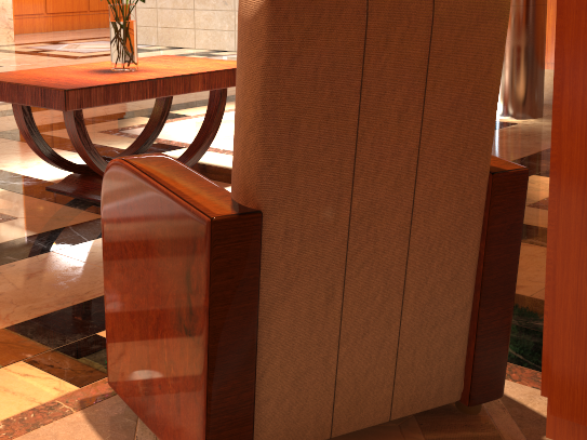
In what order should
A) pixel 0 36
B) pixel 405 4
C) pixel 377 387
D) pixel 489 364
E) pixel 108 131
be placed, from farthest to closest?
pixel 0 36 → pixel 108 131 → pixel 489 364 → pixel 377 387 → pixel 405 4

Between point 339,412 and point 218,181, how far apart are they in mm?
2573

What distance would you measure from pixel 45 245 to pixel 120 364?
55.8 inches

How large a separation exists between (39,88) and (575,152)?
2746mm

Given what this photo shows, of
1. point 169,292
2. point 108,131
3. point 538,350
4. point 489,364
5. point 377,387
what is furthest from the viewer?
point 108,131

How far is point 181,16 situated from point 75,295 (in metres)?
8.65

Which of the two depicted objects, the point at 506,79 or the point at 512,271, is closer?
the point at 512,271

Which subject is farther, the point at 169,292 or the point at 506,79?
the point at 506,79

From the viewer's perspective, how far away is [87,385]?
2329mm

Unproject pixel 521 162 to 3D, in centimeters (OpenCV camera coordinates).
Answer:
(113, -29, 479)

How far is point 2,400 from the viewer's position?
88.5 inches

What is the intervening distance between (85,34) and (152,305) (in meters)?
12.4

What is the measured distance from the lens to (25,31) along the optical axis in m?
13.8

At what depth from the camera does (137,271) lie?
196 centimetres

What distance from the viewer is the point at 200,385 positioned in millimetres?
1754

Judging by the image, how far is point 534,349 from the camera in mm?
2539

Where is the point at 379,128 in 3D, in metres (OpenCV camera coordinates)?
(0.16, -0.17, 1.75)

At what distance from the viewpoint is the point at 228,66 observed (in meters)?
4.25

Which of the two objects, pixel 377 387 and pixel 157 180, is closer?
pixel 157 180

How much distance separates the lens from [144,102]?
6.91 meters

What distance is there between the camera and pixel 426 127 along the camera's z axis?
1803 millimetres

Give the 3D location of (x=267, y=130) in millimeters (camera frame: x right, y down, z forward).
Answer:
(-44, -153, 1629)

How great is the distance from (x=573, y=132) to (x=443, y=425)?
3.43 feet
